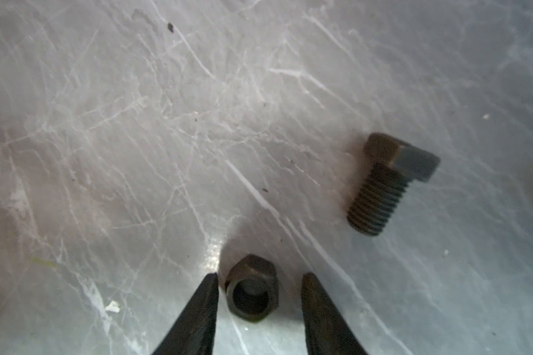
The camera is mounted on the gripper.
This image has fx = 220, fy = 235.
### Cropping steadily from the left border, which object starts losing pixels first: the black screw located at (402, 163) or the black nut located at (252, 291)?
the black nut

### If objects in the photo were listed from top to bottom, which of the black nut located at (252, 291) or the black screw located at (402, 163) would come earlier?
the black screw

### Approaching the black screw located at (402, 163) to sweep it over to the black nut located at (252, 291): come at it from the right or left, in camera terms?
right

